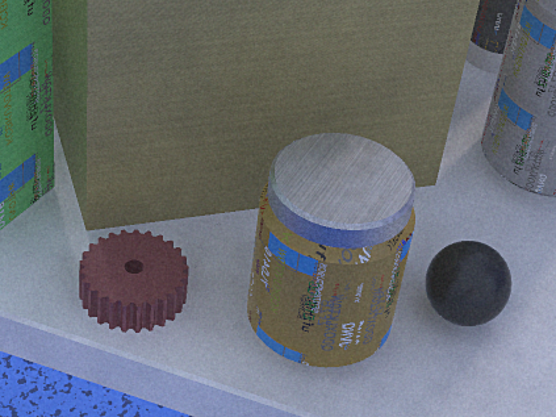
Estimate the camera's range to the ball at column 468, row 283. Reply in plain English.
0.641 meters from the camera.
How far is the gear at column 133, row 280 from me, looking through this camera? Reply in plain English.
It's roughly 0.643 meters from the lens.
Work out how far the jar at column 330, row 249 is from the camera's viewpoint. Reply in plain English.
I'd say 0.585 meters.
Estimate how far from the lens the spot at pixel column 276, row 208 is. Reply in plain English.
The depth is 0.591 meters.
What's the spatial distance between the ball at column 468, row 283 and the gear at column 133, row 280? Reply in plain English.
Somewhere around 0.163 meters.
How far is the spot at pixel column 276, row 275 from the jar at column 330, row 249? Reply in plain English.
approx 0.034 meters
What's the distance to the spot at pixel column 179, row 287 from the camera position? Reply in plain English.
About 0.644 meters.
